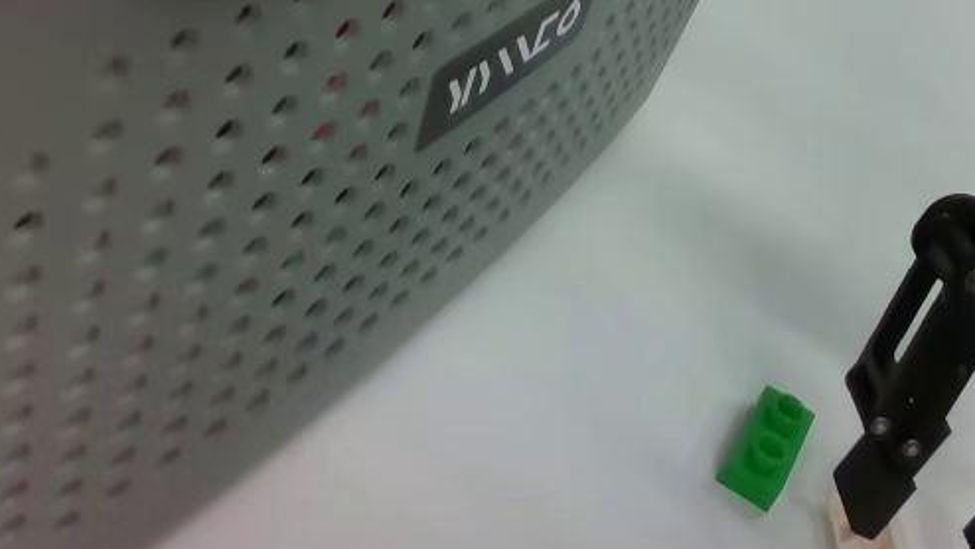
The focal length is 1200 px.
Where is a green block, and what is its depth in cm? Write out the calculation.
Pixel: (770, 447)
Endpoints: (740, 497), (791, 396)
Apparent size = sqrt((791 - 740)^2 + (497 - 396)^2) = 113 px
Actual size: about 3.1 cm
Distance from the camera = focal length * actual size / apparent size = 1200 * 3.1 / 113 = 32.9 cm
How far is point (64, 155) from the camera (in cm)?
14.3
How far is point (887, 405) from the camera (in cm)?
25.3
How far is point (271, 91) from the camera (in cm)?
16.9
